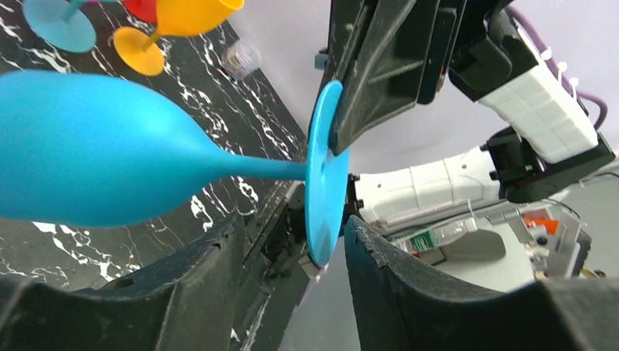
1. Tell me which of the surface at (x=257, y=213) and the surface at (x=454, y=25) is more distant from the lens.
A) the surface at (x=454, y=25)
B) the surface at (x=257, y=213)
B) the surface at (x=257, y=213)
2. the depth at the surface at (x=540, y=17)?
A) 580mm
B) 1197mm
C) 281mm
A) 580mm
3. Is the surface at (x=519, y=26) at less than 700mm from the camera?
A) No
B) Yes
B) Yes
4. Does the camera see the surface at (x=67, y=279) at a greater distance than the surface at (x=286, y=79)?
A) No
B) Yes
A) No
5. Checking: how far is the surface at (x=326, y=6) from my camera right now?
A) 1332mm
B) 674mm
B) 674mm
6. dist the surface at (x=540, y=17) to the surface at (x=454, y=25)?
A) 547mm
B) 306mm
A) 547mm
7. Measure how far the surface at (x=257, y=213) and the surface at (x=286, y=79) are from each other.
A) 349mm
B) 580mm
A) 349mm
